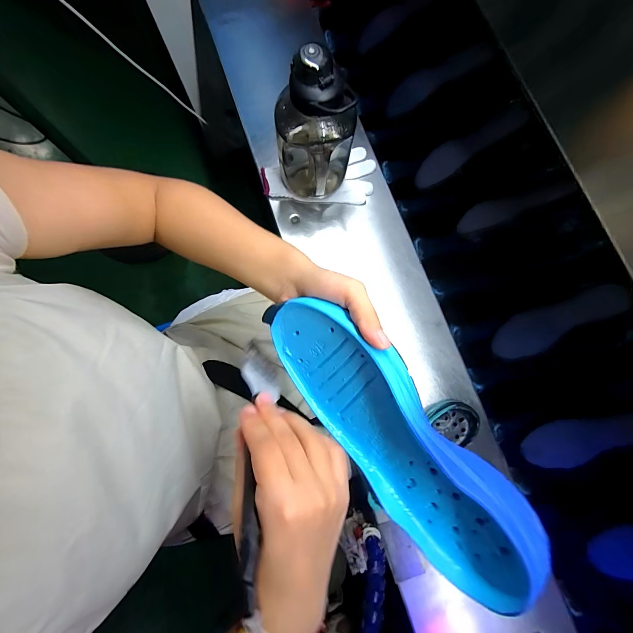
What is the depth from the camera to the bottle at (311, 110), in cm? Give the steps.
Opposite edges: (316, 42), (316, 198)
Actual size across the line of sight ≈ 25.6 cm
Size in the image = 198 − 42 = 156 px
Focal length ≈ 300 px
Distance from the camera = focal length × actual size ÷ size in the image = 300 × 25.6 ÷ 156 = 49.2 cm
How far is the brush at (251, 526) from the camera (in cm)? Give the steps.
Opposite edges: (254, 343), (251, 618)
Actual size across the line of sight ≈ 19.4 cm
Size in the image = √((254 − 251)² + (618 − 343)²) = 275 px
Distance from the camera = focal length × actual size ÷ size in the image = 300 × 19.4 ÷ 275 = 21.2 cm
